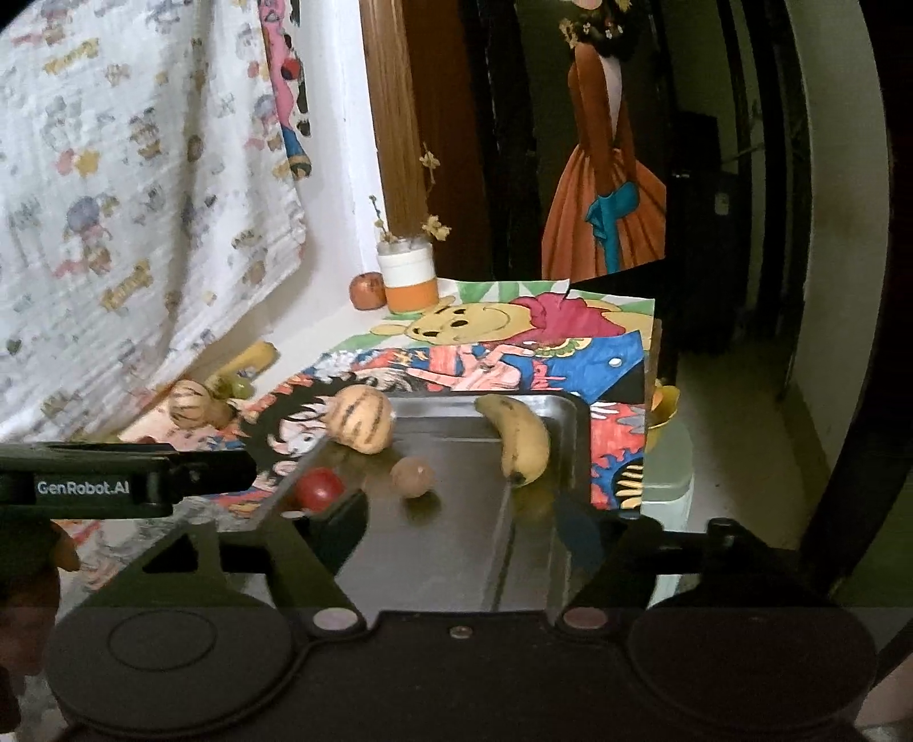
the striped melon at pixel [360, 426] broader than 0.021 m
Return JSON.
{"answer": true}
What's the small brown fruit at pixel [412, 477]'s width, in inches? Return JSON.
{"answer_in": 1.0}
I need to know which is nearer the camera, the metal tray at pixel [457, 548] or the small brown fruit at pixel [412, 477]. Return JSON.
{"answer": "metal tray"}
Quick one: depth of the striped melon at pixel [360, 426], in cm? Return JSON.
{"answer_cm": 30.0}
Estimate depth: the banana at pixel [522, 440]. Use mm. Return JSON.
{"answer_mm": 266}
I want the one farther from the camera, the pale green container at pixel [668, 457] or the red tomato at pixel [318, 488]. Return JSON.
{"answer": "pale green container"}
